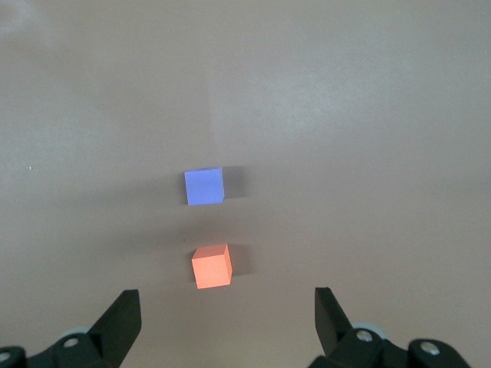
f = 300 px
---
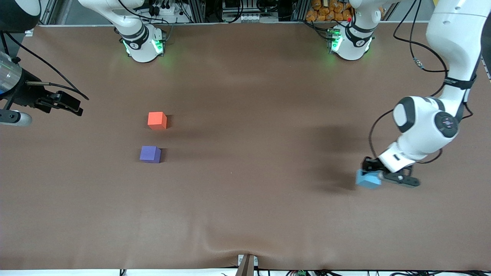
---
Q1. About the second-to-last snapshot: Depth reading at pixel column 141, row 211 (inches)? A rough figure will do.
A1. 23 in.

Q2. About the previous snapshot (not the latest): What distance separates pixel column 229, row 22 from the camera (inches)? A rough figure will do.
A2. 21 in.

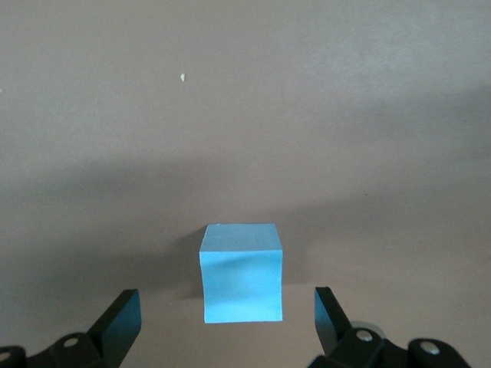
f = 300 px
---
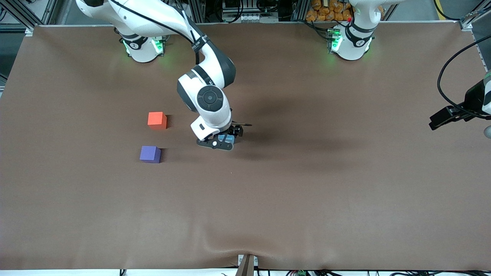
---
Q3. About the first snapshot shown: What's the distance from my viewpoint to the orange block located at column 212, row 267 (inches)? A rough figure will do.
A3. 21 in.

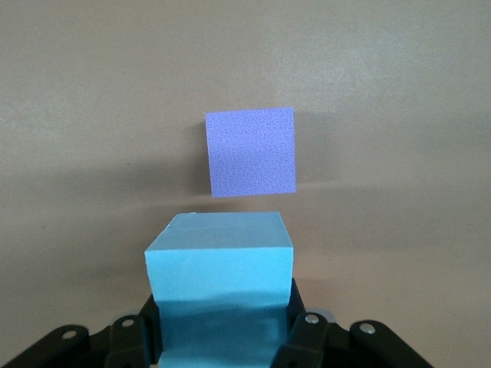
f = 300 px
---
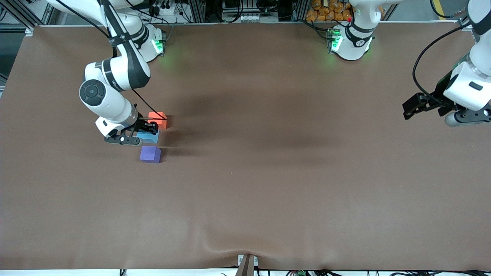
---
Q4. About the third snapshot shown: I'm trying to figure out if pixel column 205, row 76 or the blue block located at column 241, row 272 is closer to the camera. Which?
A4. The blue block located at column 241, row 272.

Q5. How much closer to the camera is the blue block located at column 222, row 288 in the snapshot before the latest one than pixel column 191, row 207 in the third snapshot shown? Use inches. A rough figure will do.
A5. 6 in.

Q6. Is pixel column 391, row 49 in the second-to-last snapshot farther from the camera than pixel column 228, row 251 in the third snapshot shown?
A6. Yes.

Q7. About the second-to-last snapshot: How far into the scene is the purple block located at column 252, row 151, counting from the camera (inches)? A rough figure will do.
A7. 8 in.

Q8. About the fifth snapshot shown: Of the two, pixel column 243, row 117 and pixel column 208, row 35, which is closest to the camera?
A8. Pixel column 243, row 117.

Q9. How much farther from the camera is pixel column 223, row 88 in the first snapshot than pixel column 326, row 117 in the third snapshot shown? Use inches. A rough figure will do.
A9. 12 in.

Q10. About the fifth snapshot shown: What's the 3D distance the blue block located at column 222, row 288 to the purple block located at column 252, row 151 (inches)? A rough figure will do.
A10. 4 in.

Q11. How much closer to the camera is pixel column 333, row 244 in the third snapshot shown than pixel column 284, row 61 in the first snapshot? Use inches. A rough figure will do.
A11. 10 in.

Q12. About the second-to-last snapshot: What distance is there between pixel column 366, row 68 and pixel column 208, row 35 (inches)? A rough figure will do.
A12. 5 in.

